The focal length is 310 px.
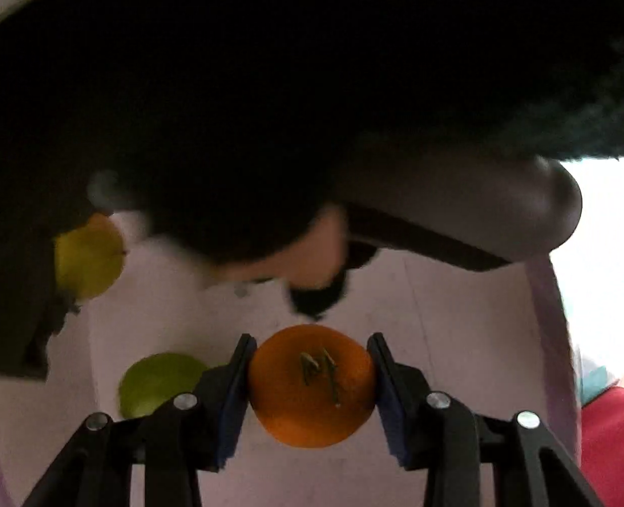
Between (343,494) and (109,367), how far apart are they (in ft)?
0.607

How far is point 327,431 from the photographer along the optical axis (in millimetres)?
80

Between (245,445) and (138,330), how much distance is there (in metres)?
0.108

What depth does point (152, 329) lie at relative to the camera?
190 millimetres

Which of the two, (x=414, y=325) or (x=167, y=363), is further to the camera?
(x=414, y=325)

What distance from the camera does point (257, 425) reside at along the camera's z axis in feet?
0.565

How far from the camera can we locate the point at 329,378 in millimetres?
87

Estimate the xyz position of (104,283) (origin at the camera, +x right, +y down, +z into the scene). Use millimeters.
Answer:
(-111, 15, 139)

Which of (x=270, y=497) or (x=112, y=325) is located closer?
(x=270, y=497)

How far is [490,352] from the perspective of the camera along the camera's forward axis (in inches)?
7.58

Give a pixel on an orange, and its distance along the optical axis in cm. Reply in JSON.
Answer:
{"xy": [311, 386], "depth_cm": 8.5}

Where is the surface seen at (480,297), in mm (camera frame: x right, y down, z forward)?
(126, 32, 206)

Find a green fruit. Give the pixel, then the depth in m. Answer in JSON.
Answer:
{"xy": [154, 383], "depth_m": 0.134}

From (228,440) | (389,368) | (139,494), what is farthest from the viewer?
(139,494)

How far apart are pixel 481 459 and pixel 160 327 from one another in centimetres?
19.9

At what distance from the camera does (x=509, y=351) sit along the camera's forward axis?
0.192 m

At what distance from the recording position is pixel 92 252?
131 mm

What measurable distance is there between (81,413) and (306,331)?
0.603ft

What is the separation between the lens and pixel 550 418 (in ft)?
0.568
